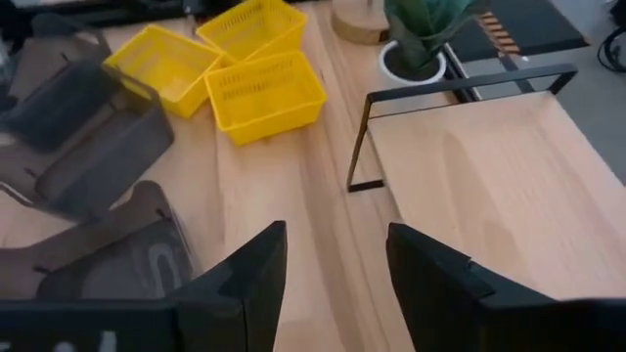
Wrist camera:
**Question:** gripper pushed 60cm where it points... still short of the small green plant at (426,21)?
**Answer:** no

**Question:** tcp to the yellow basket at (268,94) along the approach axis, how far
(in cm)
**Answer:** around 43.9cm

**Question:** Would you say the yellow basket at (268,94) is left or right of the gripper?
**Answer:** left

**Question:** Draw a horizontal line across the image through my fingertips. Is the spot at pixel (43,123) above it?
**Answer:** yes

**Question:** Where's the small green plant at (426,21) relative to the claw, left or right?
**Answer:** right

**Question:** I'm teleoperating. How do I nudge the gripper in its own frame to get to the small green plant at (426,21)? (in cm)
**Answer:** right 12.0cm; up 9.7cm; forward 29.9cm

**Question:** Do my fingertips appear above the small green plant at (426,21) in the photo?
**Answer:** no

